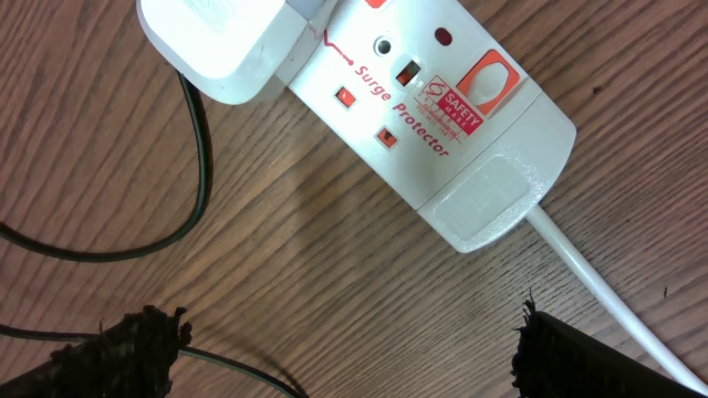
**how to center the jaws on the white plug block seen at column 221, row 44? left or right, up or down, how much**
Left: 1.5 in; up: 2.7 in

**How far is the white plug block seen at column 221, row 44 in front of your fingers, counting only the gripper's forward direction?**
1.7 in

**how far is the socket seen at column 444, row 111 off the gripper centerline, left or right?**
Right: 1.3 in

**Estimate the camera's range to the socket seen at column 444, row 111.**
5.2 in

